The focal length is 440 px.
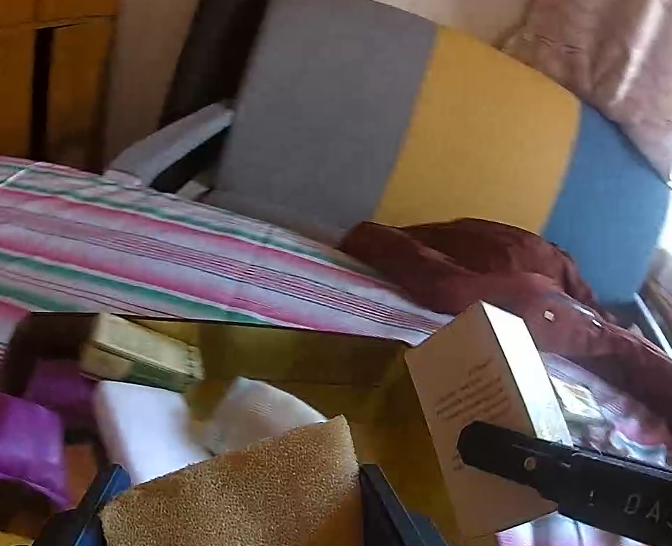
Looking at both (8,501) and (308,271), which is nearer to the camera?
(8,501)

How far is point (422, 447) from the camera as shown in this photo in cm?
28.9

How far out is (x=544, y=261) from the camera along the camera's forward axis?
607mm

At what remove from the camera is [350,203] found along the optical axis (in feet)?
3.312

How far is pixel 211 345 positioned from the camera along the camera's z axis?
0.285m

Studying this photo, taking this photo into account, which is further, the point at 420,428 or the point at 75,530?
the point at 420,428

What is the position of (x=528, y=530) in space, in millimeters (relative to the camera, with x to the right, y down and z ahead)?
(168, 192, 288)

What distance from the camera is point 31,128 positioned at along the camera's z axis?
2.923ft

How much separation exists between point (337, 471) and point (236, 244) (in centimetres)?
37.5

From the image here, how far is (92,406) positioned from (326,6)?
0.985 metres

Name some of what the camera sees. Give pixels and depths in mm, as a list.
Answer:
- gold tray (306, 347): 308 mm
- tan sponge (242, 534): 88 mm
- purple pouch (20, 448): 151 mm

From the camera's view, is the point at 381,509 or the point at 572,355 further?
the point at 572,355

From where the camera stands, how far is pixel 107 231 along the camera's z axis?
40.6 centimetres

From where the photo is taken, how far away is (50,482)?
0.155 metres

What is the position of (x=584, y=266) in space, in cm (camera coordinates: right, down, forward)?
(64.3, -4.6, 100.6)

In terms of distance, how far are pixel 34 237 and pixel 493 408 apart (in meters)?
0.421

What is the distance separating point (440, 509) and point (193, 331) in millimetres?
202

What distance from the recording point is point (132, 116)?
49.50 inches
